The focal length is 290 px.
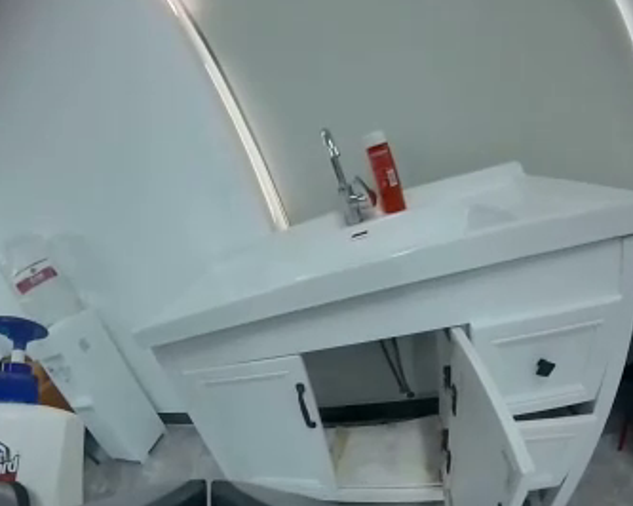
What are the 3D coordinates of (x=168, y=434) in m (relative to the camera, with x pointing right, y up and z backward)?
(-0.788, -1.012, -1.248)

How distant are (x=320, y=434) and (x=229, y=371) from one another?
0.263m

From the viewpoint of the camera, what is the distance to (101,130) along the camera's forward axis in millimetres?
982

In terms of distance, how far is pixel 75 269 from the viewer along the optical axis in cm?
112.6

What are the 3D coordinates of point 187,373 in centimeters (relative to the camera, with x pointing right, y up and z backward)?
(-29.1, -27.6, -57.9)

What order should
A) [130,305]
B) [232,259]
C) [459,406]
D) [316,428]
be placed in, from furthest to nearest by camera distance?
[130,305]
[232,259]
[316,428]
[459,406]

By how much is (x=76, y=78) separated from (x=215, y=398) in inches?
55.80

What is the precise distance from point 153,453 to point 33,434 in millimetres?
1577

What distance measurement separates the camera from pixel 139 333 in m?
0.523

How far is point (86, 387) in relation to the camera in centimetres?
93.3

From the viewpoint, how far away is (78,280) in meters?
1.139

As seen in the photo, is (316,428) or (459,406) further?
(316,428)

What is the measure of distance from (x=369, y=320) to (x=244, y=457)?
1.762ft

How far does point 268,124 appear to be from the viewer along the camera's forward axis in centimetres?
107.8

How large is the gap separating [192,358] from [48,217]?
49.42 inches

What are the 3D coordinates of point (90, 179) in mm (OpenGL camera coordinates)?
(-936, 384, -1026)

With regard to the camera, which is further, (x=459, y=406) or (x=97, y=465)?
(x=97, y=465)

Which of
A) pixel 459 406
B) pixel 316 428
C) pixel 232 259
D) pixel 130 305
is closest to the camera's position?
pixel 459 406

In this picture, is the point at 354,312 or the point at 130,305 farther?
the point at 130,305

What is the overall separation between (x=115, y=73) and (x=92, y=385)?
4.594ft

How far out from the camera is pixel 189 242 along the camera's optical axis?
1053 millimetres

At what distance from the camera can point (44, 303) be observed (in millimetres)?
933

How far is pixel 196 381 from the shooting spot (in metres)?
0.584
